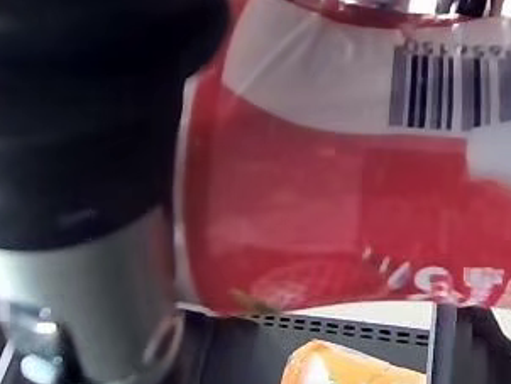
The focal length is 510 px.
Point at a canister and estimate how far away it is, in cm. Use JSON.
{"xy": [478, 190], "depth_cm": 8.3}
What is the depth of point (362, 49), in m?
0.09
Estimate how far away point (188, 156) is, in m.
0.08
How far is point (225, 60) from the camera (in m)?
0.09
